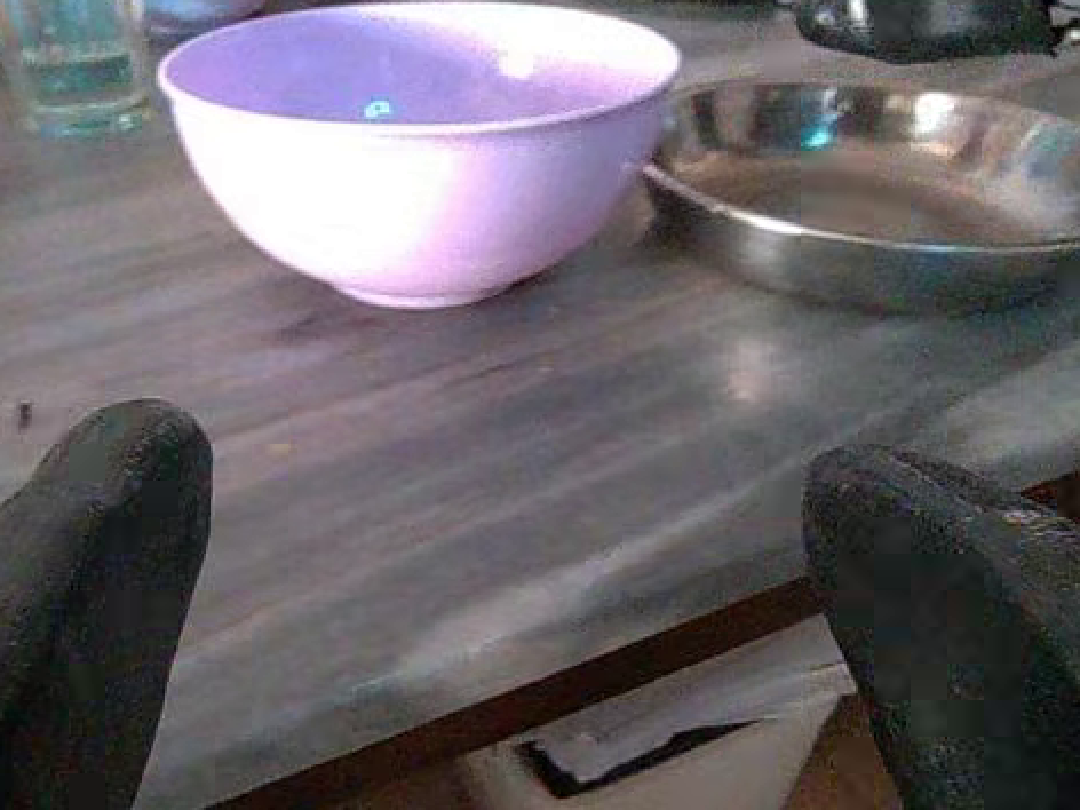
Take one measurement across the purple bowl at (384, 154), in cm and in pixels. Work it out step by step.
True span ≈ 11.8 cm
Edge pixels: (186, 154), (648, 154)
Span in the image = 648 − 186 = 462 px
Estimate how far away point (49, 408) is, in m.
0.23
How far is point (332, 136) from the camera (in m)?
0.20
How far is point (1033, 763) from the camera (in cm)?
6.5
